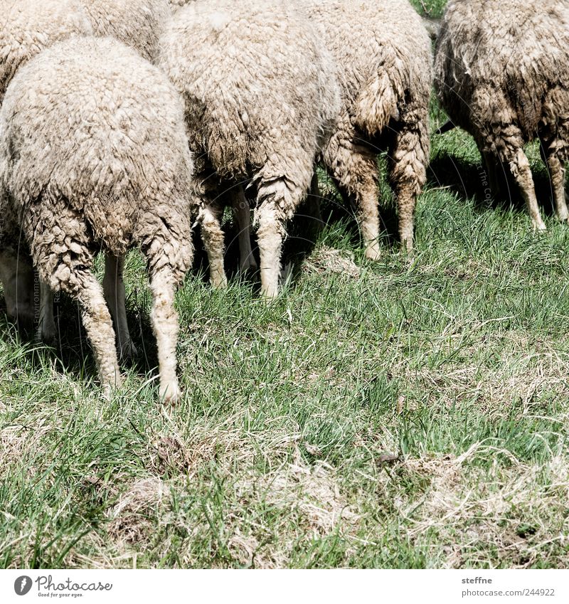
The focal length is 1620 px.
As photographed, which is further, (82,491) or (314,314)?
(314,314)

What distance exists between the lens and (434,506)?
21.0ft

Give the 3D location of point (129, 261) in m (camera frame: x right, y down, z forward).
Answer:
(-1.02, -0.27, 10.65)

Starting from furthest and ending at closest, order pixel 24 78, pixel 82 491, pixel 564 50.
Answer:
1. pixel 564 50
2. pixel 24 78
3. pixel 82 491

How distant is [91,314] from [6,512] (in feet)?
5.44

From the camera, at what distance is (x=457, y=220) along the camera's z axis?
1216cm

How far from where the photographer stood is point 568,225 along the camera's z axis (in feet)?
39.8

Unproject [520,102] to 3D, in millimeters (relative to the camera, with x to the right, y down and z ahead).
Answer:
(1706, -1441, 11687)

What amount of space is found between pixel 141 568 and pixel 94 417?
1.47 metres

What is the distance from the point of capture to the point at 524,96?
1160 centimetres

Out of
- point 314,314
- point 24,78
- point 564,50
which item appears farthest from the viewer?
point 564,50

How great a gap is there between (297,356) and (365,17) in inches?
111

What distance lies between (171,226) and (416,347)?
2044 mm

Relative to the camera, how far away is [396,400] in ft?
26.1

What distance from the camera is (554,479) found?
21.7 ft

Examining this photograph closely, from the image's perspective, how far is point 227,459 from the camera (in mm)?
6906

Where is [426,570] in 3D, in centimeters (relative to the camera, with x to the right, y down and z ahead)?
(49, 94, 564)

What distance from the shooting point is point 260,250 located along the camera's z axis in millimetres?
9680

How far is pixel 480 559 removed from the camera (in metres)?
6.07

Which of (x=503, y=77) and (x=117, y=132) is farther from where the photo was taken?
(x=503, y=77)

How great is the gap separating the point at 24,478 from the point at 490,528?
1825 mm

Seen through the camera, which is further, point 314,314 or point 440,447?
point 314,314

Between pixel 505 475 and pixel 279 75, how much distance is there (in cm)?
315
